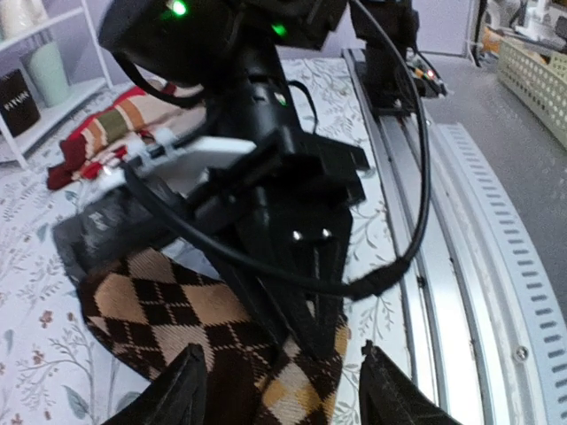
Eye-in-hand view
depth check: the socks @ x=160, y=305 vs the spot at x=379, y=186, which is farther
Answer in JSON.
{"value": "spot at x=379, y=186"}
How far does the spot at x=196, y=350 lie from the point of view of this shot (millimeters)? Answer in JSON.
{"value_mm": 88}
Distance from camera to the spot at x=399, y=385: does it exceed 40 mm? Answer in JSON.
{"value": true}
Between the spot at x=388, y=143 and the spot at x=261, y=326, which is further from where the shot was taken? Answer in JSON.
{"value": "spot at x=388, y=143"}
Checking: how far is the spot at x=135, y=379 from my camera right now (millimeters)? Answer in JSON.
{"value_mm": 158}
Straight-line distance, the socks @ x=160, y=305 to the spot at x=388, y=143 (millimeters)? Answer in JSON.
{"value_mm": 269}
Find the distance between the spot at x=261, y=326 and the spot at x=379, y=186. (in millimeters) Answer in JSON.
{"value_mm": 170}
